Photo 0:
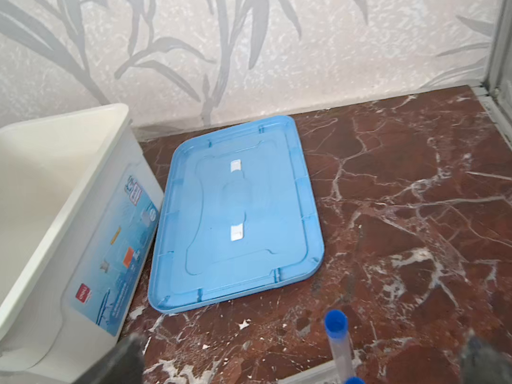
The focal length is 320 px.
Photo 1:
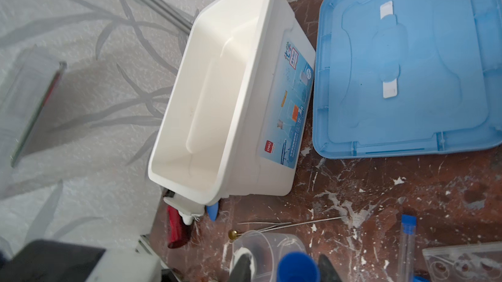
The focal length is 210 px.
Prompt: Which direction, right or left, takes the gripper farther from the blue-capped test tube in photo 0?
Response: left

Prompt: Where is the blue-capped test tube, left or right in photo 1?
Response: right

